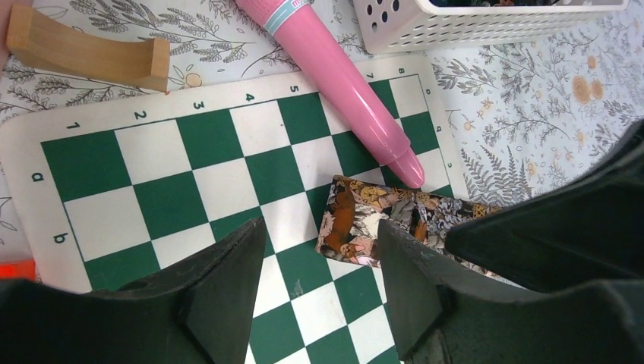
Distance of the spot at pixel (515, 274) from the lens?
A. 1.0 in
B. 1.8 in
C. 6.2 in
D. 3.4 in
C. 6.2 in

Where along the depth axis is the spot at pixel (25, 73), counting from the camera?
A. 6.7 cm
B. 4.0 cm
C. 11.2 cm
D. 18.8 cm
D. 18.8 cm

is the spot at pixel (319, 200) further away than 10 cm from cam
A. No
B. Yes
B. Yes

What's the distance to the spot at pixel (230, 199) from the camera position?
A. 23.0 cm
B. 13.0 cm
A. 23.0 cm

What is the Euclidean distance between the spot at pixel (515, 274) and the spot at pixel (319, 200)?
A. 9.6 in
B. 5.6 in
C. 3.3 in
B. 5.6 in

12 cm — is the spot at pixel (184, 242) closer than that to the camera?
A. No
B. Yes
A. No

